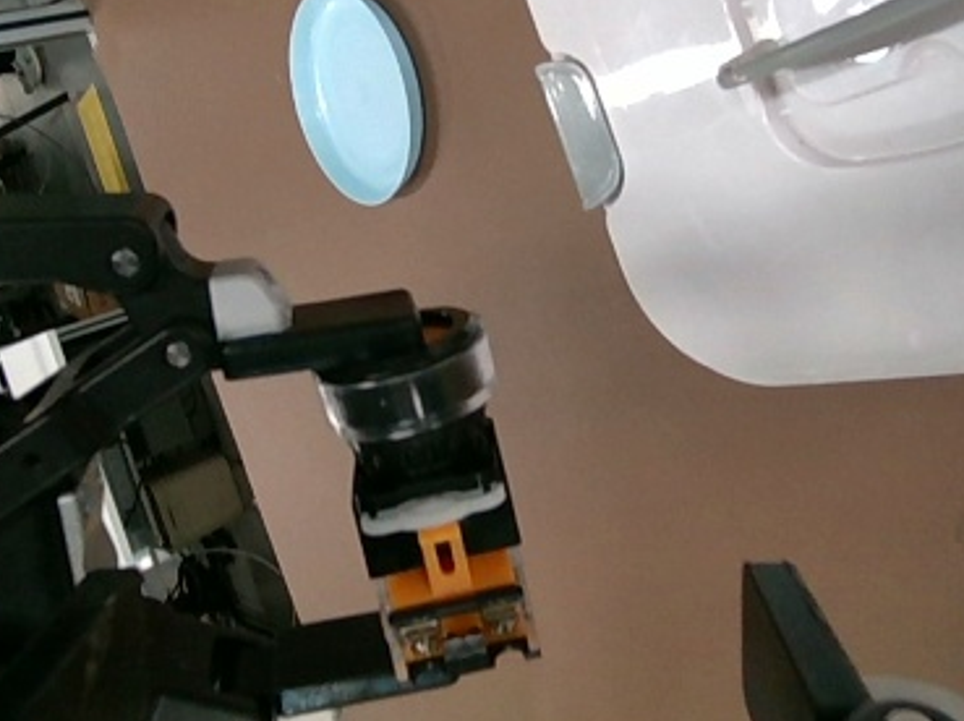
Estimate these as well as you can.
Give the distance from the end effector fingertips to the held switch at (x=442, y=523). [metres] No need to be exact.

The distance separating the held switch at (x=442, y=523) from the fingertips is 0.07 m.

